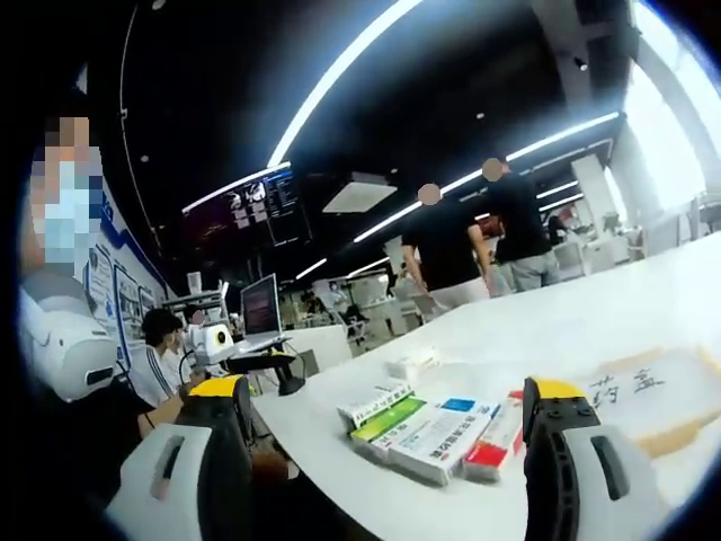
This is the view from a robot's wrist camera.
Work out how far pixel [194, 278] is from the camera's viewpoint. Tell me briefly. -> Around 3.28 m.
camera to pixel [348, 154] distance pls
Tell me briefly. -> I'd say 2.84 m.
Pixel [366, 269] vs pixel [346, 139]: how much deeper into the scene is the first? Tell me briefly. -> 2.66 m behind.
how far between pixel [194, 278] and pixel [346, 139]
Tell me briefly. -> It comes to 3.49 m.
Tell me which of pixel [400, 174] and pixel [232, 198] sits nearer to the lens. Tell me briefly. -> The nearer one is pixel [232, 198].
